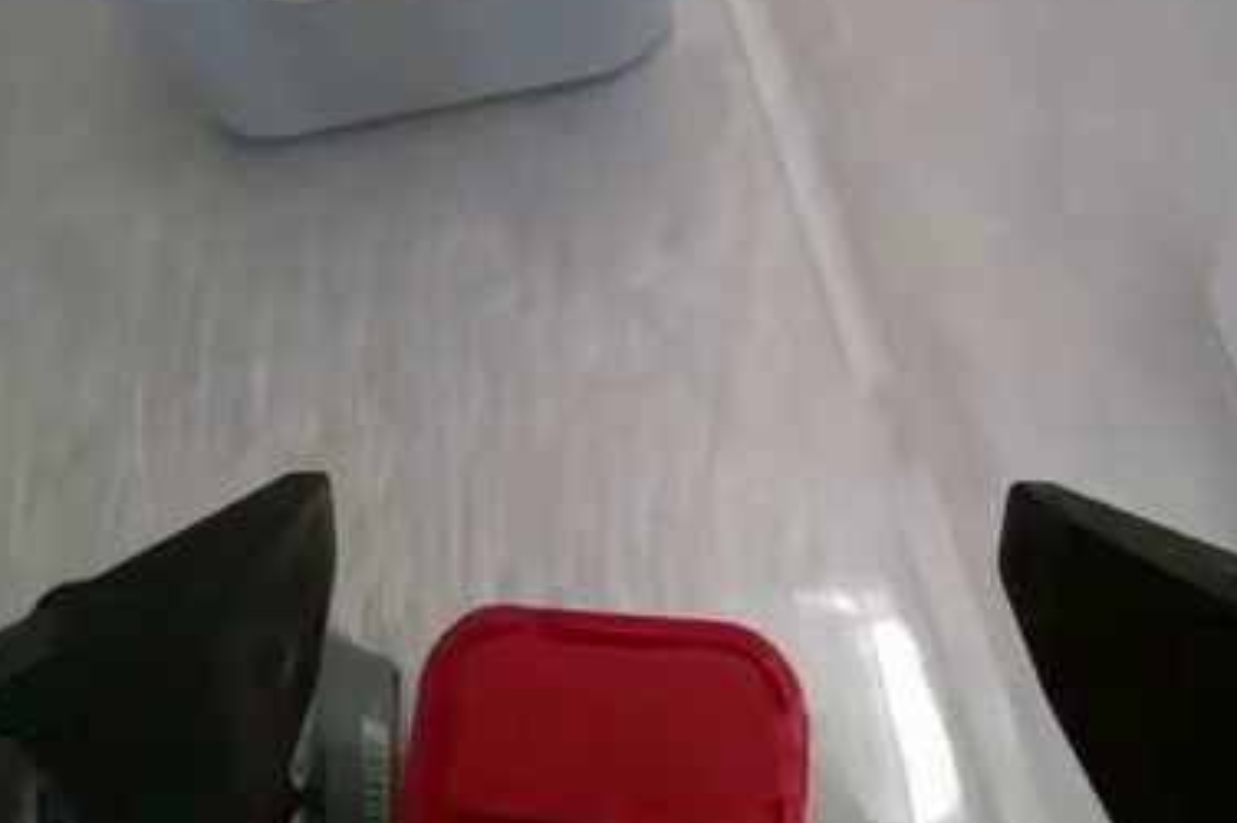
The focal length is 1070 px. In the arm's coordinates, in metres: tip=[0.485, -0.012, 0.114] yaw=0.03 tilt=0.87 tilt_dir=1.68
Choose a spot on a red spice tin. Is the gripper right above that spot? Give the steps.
Red spice tin: at (597, 752)
Going straight down, the gripper lands at: (684, 601)
Offset right in the picture ≈ -0.012 m
Offset up in the picture ≈ -0.018 m
Picture right, in the arm's axes = (cos(yaw), sin(yaw)) = (cos(0.03), sin(0.03)) = (1.000, 0.030)
Picture up, in the arm's axes = (-sin(yaw), cos(yaw)) = (-0.030, 1.000)
Move = offset right * picture right + offset up * picture up = -0.012 * (1.000, 0.030) + (-0.018) * (-0.030, 1.000) = (-0.011, -0.018) m
New position = tip + move = (0.485, -0.012) + (-0.011, -0.018) = (0.474, -0.030) m
Distance to move = sqrt((-0.011)^2 + (-0.018)^2) = 0.021 m
Lined up (within 0.02 m)? 0.021 >= 0.02, so no
